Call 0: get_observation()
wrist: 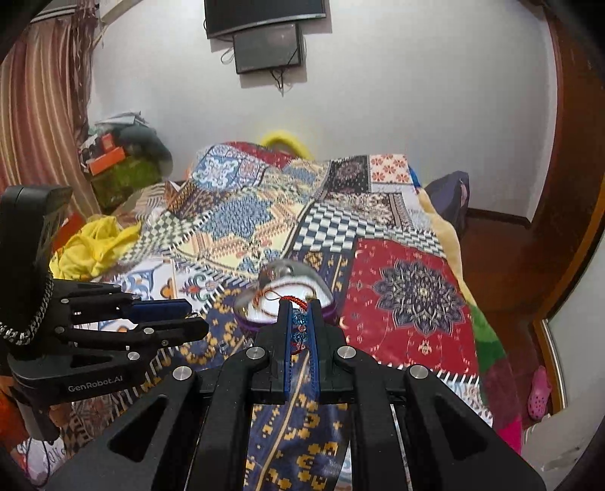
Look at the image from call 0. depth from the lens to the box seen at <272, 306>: 23 cm.
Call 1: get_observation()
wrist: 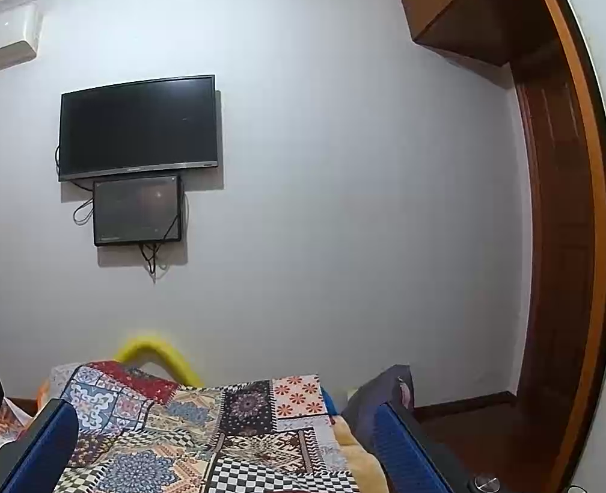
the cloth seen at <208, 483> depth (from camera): 47 cm.
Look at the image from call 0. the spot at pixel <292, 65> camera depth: 101 cm.
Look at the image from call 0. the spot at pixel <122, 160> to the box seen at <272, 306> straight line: 165 cm.
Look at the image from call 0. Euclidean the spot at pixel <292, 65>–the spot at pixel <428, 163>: 102 cm.
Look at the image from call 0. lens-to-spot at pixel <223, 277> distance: 30 cm.
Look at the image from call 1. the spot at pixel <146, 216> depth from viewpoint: 145 cm.
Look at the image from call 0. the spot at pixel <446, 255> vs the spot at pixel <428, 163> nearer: The spot at pixel <446, 255>.
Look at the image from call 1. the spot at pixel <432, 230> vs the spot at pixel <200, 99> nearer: The spot at pixel <200, 99>.
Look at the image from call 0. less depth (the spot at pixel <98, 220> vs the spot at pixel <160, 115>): The spot at pixel <98, 220>.
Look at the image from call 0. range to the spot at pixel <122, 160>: 120 cm.
